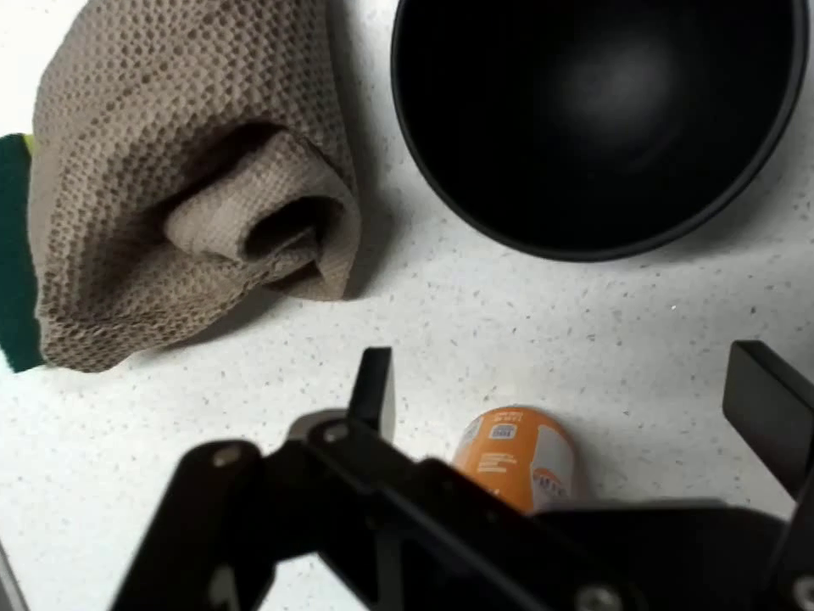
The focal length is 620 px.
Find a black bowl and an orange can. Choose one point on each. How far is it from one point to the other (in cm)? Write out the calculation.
Black bowl: pixel (594, 111), depth ≈ 23.9 cm
Orange can: pixel (515, 456), depth ≈ 24.5 cm
Difference across the image ≈ 13.8 cm
Depth difference = 24.5 - 23.9 = 0.6 cm
Straight-line distance = sqrt(difference across the image^2 + depth difference^2) = sqrt(13.8^2 + 0.6^2) = 13.8 cm
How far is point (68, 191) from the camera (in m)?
0.239
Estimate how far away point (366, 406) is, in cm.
12.9
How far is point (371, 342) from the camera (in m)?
0.297
